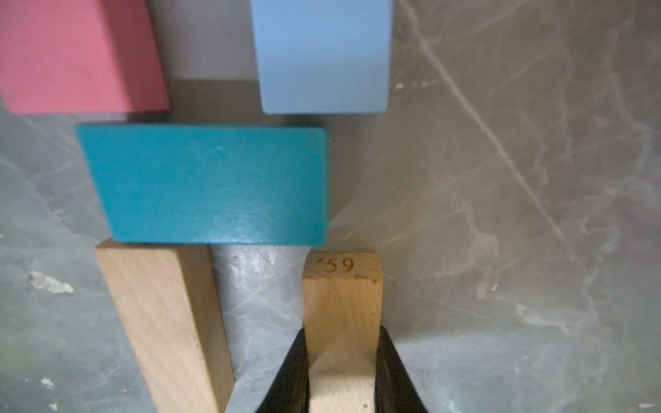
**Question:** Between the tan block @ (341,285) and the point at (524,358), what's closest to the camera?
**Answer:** The tan block @ (341,285), by the look of it.

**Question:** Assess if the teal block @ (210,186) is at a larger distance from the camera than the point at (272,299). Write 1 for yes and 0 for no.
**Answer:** 0

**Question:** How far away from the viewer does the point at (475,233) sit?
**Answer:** Estimated at 7.8 cm.

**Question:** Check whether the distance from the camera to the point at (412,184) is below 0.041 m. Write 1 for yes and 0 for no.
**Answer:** 0

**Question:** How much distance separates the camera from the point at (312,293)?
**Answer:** Approximately 7.0 cm.

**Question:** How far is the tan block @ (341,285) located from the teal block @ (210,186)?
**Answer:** The distance is about 4.4 cm.

